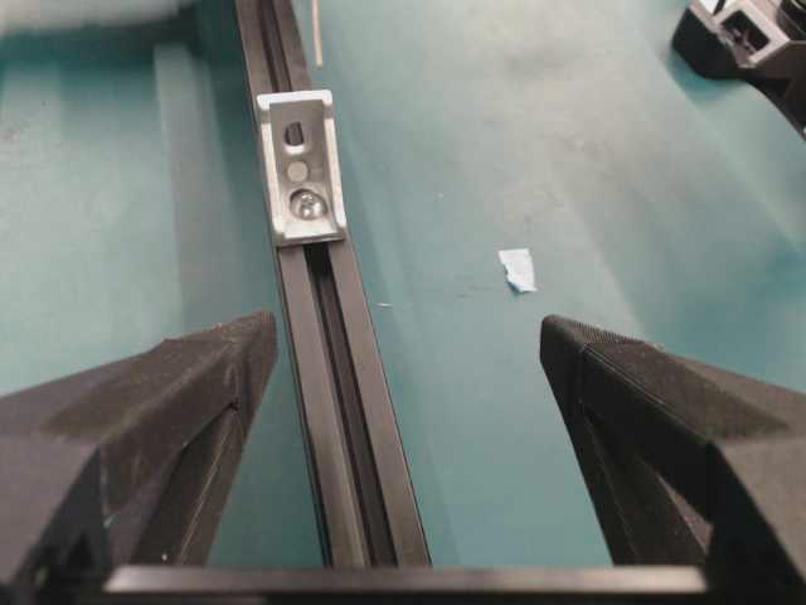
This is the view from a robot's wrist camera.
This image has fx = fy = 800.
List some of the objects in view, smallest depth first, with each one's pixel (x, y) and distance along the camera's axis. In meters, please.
- black aluminum rail: [369, 516]; 0.164 m
- silver metal bracket: [297, 138]; 0.211 m
- white paper scrap: [518, 264]; 0.260 m

